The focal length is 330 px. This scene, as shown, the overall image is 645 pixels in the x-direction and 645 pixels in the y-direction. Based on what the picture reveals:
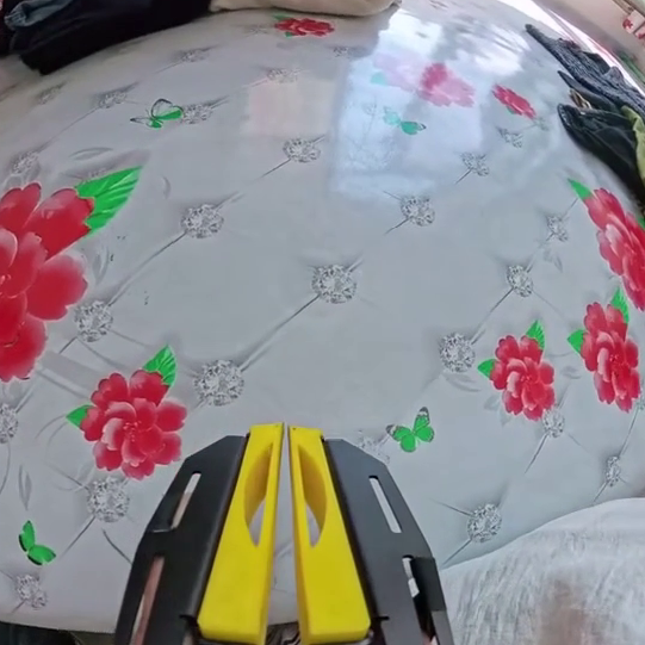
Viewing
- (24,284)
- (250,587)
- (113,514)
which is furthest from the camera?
(24,284)

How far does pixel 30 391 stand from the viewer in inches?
7.07

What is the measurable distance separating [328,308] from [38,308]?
0.711 ft

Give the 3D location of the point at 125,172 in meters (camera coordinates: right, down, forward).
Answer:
(-0.156, -0.138, 0.247)

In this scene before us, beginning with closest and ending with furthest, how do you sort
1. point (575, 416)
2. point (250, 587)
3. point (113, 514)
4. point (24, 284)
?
point (250, 587) → point (113, 514) → point (24, 284) → point (575, 416)

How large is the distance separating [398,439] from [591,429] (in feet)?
0.700

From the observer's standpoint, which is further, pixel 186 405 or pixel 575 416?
pixel 575 416

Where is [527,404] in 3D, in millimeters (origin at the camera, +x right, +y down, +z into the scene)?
(171, 56, 245)

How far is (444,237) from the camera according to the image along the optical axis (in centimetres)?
27.9

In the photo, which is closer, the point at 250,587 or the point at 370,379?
the point at 250,587

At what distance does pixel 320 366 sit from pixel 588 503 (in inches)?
11.19

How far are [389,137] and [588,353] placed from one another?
10.96 inches

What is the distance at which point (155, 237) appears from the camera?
23.2cm

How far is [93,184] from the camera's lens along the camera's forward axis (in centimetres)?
23.9

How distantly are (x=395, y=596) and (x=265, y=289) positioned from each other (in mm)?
205

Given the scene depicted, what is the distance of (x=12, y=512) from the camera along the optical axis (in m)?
0.145

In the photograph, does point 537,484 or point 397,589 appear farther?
point 537,484

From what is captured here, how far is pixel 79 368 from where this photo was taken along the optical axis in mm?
192

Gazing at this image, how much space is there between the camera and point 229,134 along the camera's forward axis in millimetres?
276

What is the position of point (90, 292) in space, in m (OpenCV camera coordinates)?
(-0.164, -0.032, 0.210)

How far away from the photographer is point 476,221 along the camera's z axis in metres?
0.294

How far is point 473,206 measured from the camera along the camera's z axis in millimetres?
299

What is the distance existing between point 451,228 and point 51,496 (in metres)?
0.373
